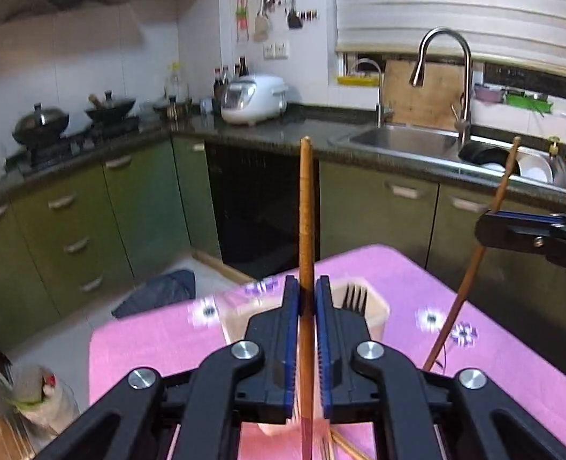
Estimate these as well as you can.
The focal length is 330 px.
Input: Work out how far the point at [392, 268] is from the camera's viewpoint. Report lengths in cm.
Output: 58.8 cm
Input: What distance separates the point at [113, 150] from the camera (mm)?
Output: 1344 mm
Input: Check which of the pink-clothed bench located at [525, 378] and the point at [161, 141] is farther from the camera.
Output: The point at [161, 141]
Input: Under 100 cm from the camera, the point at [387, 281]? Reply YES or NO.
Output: YES
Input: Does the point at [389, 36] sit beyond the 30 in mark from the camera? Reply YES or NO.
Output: YES
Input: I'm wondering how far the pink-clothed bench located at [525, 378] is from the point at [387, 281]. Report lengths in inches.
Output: 11.7 in
